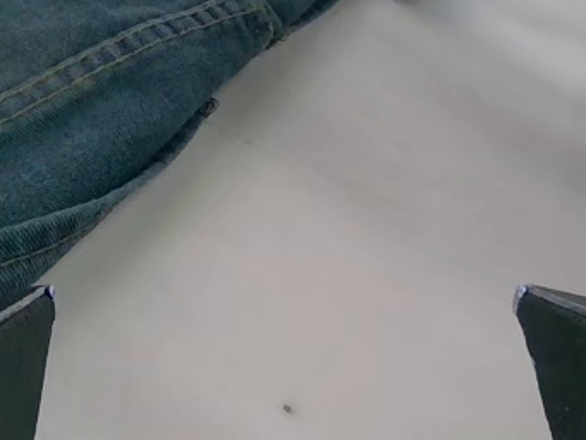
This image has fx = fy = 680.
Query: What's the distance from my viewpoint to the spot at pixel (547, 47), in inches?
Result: 15.8 inches
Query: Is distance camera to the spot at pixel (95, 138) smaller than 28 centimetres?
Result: yes
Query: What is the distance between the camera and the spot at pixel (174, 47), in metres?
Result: 0.233 metres
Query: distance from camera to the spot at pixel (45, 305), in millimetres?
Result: 95 millimetres
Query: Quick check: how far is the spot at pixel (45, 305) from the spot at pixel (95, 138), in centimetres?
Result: 11.0 centimetres
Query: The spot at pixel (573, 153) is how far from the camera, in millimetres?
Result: 334 millimetres
